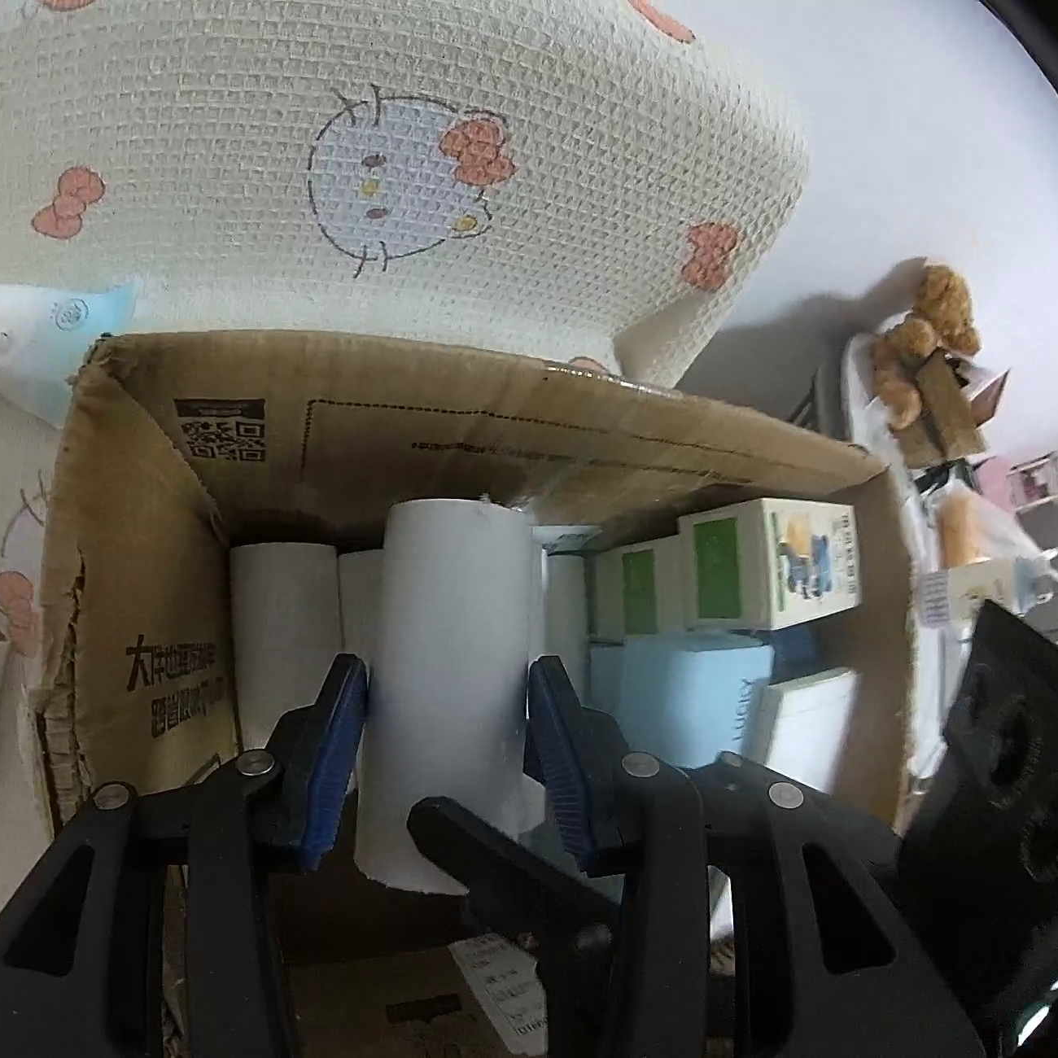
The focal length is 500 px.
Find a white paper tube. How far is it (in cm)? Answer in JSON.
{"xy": [456, 676], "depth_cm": 10.7}
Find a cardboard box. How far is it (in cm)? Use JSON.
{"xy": [138, 586], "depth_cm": 9.7}
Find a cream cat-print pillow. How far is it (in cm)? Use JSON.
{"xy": [333, 163], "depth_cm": 19.8}
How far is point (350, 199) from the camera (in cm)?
22.5
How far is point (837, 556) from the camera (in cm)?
17.8
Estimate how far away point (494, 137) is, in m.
0.190
